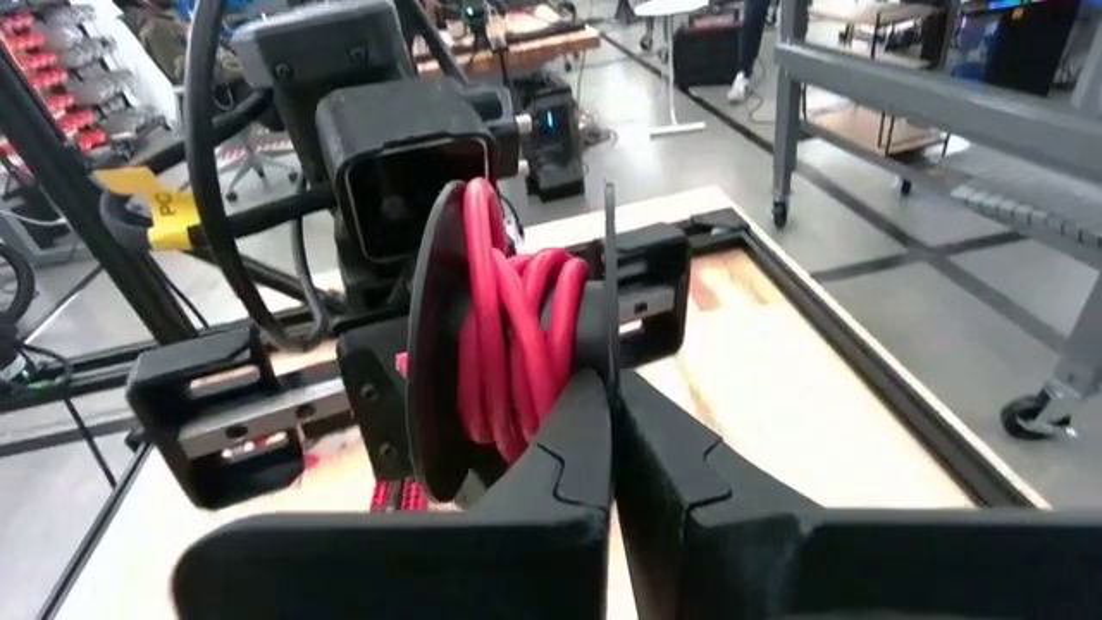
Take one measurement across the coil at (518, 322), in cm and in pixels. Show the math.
Real span ≈ 2.1 cm
Edges: (465, 321), (575, 324)
Apparent span = √((575 - 465)² + (324 - 321)²) = 110 px
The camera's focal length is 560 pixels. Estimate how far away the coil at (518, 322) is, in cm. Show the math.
Depth = focal length · real span / apparent span = 560 · 2.1 / 110 = 10.7 cm
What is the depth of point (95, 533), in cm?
51.9
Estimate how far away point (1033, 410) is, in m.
1.250
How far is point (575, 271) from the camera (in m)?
0.112
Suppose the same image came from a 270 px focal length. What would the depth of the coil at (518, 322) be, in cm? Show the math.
Depth = focal length · real span / apparent span = 270 · 2.1 / 110 = 5.2 cm
